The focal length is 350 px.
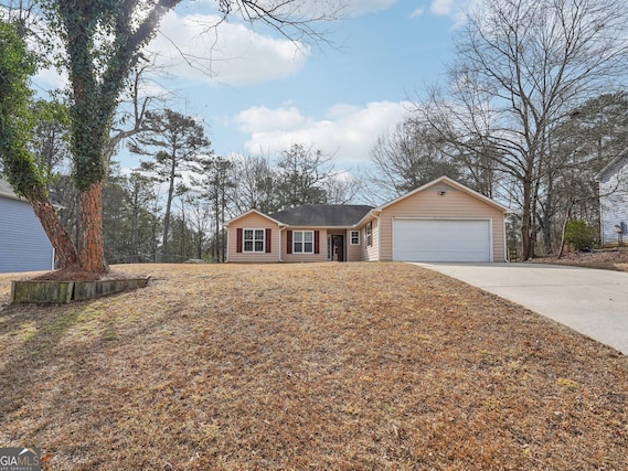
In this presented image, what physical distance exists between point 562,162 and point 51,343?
1791cm

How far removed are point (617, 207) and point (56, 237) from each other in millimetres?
22343

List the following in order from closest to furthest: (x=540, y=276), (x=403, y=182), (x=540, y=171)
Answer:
(x=540, y=276) → (x=540, y=171) → (x=403, y=182)

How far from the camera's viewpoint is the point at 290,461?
2.34 metres

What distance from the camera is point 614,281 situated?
7554 millimetres

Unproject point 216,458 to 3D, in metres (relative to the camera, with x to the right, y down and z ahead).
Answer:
(-0.66, 1.51, 2.39)

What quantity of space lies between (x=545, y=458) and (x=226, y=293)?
188 inches

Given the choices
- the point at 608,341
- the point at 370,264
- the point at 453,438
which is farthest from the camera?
the point at 370,264

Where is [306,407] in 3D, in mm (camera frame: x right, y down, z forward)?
(-62, 1424, 2893)

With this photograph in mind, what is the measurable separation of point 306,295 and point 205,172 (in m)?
22.7

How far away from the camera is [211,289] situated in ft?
20.7

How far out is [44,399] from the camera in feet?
10.3

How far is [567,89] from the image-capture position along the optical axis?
1433cm

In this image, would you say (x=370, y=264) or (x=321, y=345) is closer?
(x=321, y=345)

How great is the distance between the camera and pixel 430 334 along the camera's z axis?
13.7ft

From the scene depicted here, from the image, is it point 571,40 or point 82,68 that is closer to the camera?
point 82,68

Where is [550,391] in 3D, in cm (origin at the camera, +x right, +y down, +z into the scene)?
(206, 136, 300)

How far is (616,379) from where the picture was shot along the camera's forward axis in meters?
3.12

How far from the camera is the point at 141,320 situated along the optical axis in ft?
16.0

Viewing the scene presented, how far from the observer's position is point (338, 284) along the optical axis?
6.63 metres

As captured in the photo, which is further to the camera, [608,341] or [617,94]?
[617,94]

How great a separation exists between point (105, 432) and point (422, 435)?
2361 mm

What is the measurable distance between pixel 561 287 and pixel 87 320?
8.35 metres
